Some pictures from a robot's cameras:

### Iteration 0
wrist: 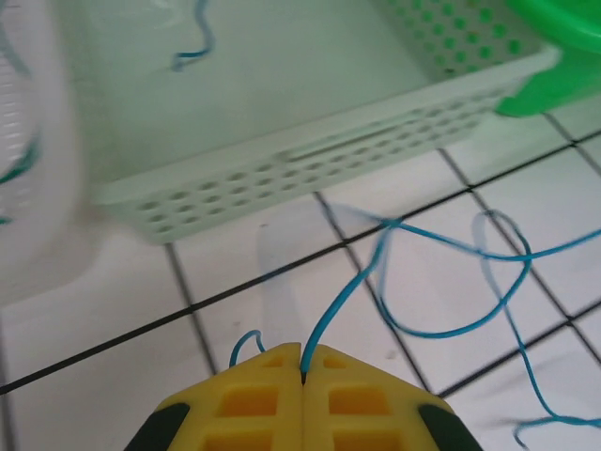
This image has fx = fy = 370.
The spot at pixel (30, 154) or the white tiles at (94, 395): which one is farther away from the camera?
The spot at pixel (30, 154).

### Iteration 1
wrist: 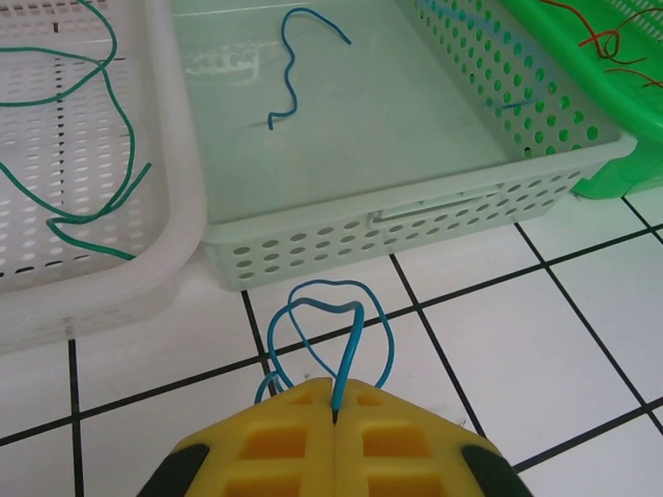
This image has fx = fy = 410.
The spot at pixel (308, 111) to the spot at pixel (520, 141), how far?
16.9 centimetres.
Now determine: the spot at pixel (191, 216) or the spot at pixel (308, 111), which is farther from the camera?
The spot at pixel (308, 111).
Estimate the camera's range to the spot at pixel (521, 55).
28.9 centimetres.
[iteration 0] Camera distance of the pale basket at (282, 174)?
20.2 centimetres.
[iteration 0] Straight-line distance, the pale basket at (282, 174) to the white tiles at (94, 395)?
15.0 centimetres.

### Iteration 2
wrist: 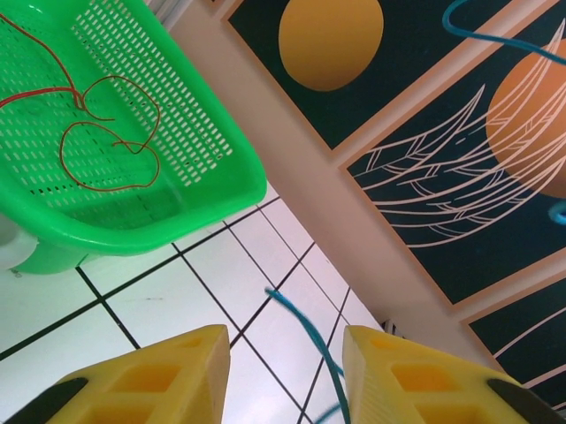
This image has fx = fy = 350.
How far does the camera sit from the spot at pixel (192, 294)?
33.2 centimetres.
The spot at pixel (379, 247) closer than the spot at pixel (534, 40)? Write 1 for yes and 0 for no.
0
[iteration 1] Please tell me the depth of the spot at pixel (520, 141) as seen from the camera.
31.0 centimetres.
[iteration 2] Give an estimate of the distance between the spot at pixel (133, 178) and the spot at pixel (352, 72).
41.1 centimetres.

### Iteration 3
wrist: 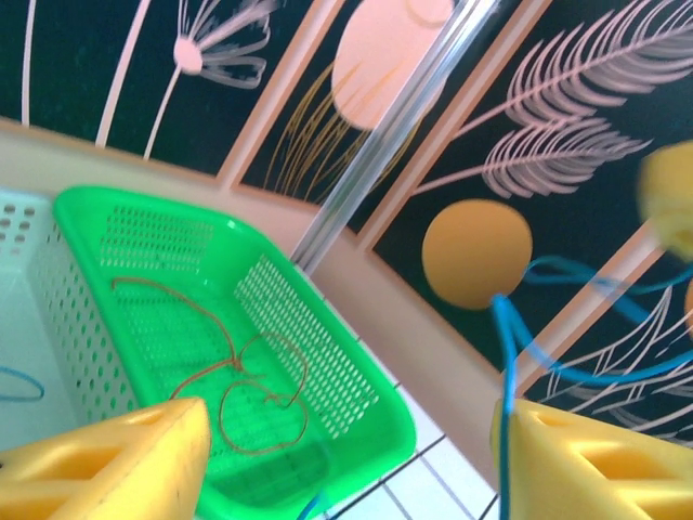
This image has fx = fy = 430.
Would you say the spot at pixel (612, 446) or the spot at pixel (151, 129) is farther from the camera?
The spot at pixel (151, 129).
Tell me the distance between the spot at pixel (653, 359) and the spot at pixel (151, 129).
69.4 centimetres.

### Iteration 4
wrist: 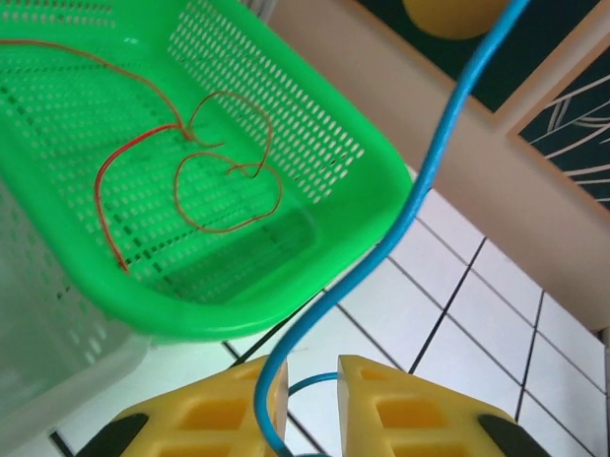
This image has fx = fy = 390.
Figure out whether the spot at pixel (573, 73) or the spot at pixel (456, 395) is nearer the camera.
The spot at pixel (456, 395).
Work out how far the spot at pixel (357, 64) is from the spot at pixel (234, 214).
39.2 centimetres.
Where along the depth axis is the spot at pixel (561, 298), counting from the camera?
55.5 centimetres.
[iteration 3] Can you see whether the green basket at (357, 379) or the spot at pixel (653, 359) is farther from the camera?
The spot at pixel (653, 359).
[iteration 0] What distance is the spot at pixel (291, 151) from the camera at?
16.5 centimetres.
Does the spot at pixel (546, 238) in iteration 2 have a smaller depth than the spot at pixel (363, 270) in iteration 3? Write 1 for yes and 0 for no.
1
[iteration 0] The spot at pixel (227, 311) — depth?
21.1 centimetres.
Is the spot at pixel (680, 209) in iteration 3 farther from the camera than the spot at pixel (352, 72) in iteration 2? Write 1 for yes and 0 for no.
0
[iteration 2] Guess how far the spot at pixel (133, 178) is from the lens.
35.7 centimetres.
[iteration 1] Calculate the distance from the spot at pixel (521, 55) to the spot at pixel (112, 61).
33.1 centimetres.
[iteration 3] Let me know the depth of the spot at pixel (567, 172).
62.3 centimetres.
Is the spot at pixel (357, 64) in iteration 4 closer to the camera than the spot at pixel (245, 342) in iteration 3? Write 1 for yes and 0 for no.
0
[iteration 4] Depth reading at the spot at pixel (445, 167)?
58.3 centimetres.
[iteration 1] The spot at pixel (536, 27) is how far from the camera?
26.5 centimetres.
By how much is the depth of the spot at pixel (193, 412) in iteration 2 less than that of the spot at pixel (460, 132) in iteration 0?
19.2 centimetres.
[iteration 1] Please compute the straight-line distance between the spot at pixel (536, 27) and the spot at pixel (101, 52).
34.7 centimetres.
